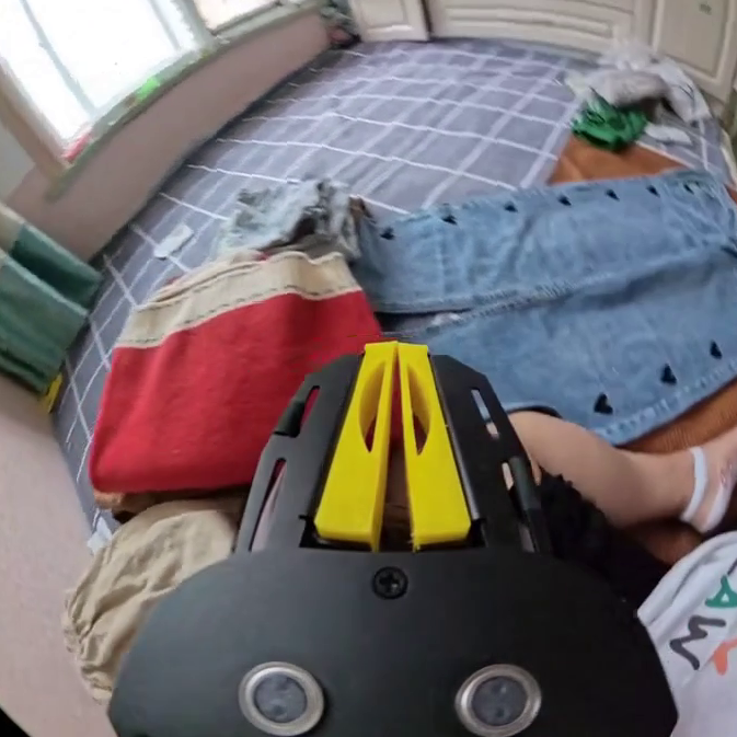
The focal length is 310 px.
What's farther from the viewpoint: point [344, 320] or point [645, 360]?
Answer:
point [645, 360]
What depth does the camera see point [266, 157] at in cm? Leave out the unit.
Answer:
168.3
Range to point [294, 297] in cm? Leave out the unit.
Answer:
50.3
Please report the distance between the lens and point [243, 311]. Give it in cm. Leave out the unit.
Answer:
49.6
